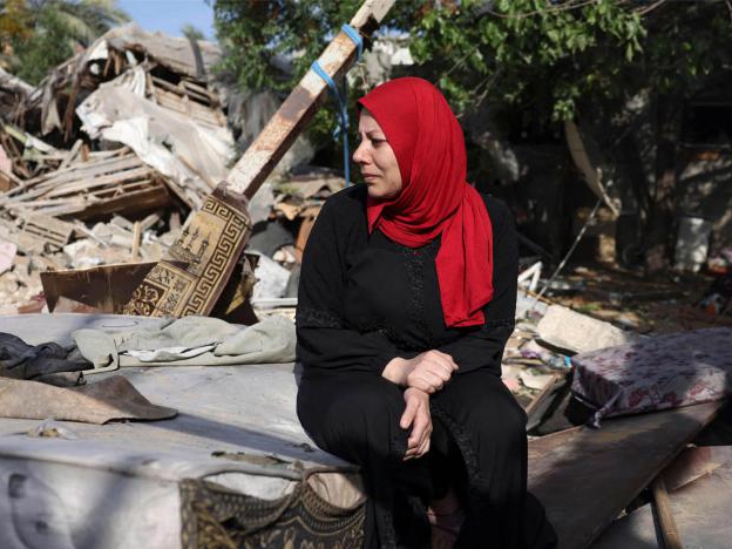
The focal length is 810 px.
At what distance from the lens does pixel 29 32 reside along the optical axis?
2611 centimetres

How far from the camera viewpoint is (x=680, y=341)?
4749 mm

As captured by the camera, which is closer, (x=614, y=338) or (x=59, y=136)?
(x=614, y=338)

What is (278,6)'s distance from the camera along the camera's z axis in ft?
33.8

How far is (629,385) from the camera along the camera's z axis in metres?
4.13

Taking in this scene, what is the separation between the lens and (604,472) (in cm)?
331

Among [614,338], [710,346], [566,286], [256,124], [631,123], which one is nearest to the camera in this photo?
[710,346]

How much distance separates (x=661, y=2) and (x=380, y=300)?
5.27m

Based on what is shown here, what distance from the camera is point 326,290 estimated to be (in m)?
2.67

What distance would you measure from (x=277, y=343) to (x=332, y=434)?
1028 mm

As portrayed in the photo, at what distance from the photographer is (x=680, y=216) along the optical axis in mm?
11608

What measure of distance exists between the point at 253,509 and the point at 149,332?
1855 millimetres

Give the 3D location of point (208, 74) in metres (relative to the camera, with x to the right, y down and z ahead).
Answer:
(-2.96, -3.76, 15.03)

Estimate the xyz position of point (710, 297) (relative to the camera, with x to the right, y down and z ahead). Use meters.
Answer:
(3.69, 0.25, 8.79)

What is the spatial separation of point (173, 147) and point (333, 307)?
10.1 metres

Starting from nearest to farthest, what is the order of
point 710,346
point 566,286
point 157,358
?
1. point 157,358
2. point 710,346
3. point 566,286

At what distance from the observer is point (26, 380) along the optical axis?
2.51 metres

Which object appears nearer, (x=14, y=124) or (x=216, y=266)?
(x=216, y=266)

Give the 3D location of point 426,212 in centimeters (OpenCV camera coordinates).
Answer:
(20, -20, 267)

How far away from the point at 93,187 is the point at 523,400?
732cm

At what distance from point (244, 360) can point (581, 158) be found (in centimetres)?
774

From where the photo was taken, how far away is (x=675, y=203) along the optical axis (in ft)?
38.3
